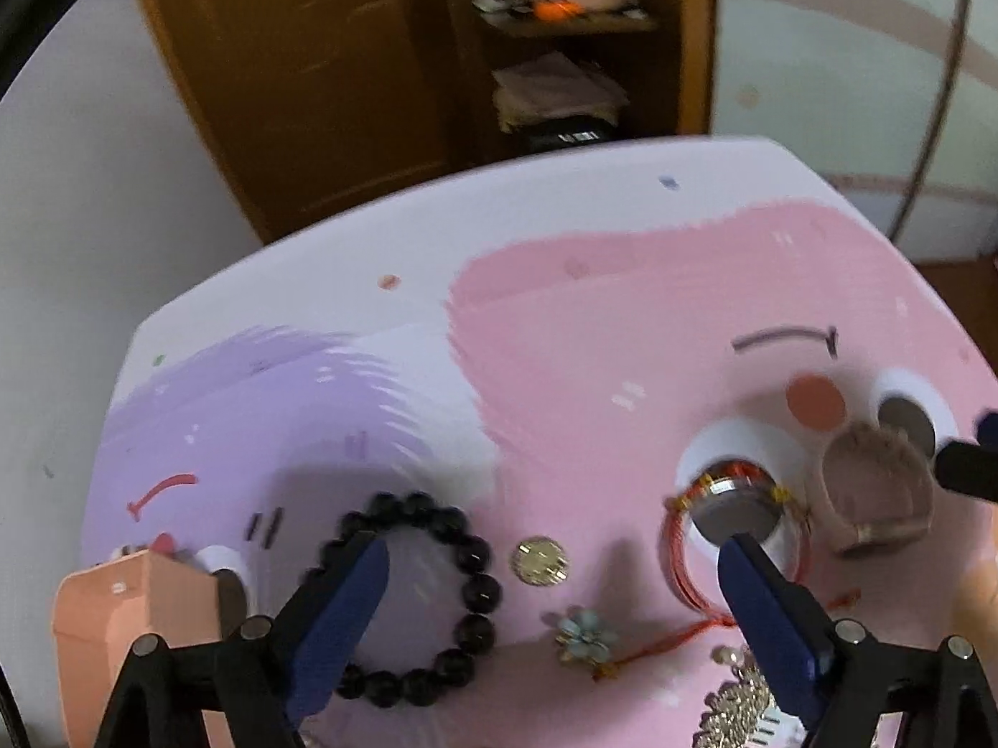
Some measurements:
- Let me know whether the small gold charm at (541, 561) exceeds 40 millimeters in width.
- No
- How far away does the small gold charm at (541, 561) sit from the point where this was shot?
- 0.167 meters
